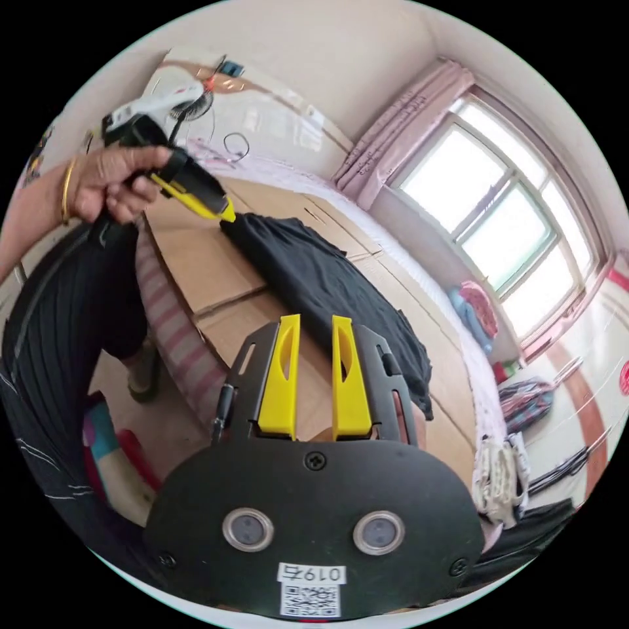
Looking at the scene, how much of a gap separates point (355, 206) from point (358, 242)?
5.254ft

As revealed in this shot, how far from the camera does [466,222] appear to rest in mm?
2099

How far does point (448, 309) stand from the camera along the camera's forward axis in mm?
1627

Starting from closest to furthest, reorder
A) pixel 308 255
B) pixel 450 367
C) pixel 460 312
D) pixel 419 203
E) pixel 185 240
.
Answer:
pixel 185 240 → pixel 308 255 → pixel 450 367 → pixel 460 312 → pixel 419 203

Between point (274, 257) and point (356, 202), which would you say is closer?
point (274, 257)

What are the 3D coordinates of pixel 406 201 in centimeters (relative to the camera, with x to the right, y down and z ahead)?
(140.2, -181.9, 230.2)

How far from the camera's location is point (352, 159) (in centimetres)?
216.2

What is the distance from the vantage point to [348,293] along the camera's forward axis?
1.535ft

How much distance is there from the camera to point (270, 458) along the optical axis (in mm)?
45

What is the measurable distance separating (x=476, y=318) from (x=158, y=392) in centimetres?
293.0

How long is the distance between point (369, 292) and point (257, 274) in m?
0.35

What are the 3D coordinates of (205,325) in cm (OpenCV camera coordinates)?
(-16.5, 0.9, 24.6)

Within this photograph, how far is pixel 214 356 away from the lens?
0.24m

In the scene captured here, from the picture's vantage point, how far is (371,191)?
2280 millimetres

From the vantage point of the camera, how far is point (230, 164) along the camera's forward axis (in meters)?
0.81

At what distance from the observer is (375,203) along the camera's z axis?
2465mm

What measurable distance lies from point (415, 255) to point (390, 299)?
94.17 inches

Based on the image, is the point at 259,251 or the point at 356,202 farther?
the point at 356,202

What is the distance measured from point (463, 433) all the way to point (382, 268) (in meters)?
0.83

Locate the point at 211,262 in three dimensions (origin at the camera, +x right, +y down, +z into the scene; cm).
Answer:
(-20.0, -10.9, 31.0)

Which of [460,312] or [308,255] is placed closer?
[308,255]

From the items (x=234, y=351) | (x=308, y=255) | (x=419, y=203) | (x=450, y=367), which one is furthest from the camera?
(x=419, y=203)

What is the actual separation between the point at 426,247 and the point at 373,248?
2.00 metres
